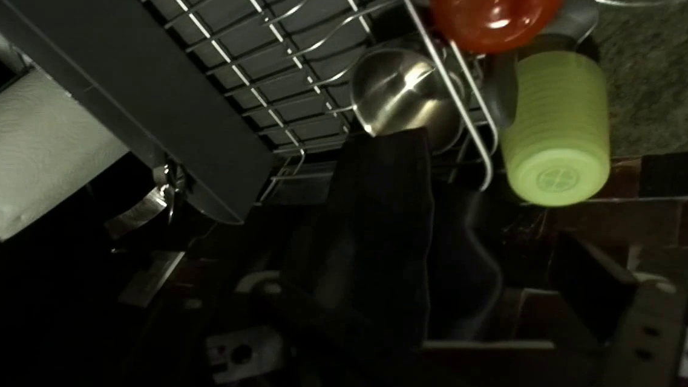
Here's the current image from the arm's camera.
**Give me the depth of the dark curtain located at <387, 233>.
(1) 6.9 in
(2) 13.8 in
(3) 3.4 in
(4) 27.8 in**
2

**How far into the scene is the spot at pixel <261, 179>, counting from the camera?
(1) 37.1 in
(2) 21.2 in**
2

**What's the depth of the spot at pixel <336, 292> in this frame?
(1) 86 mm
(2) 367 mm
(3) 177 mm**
2

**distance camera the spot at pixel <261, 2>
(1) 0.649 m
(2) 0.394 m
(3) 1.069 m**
2

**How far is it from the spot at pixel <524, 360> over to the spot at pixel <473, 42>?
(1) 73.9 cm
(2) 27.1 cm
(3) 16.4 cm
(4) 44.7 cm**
3

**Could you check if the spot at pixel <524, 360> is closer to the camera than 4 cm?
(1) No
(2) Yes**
1

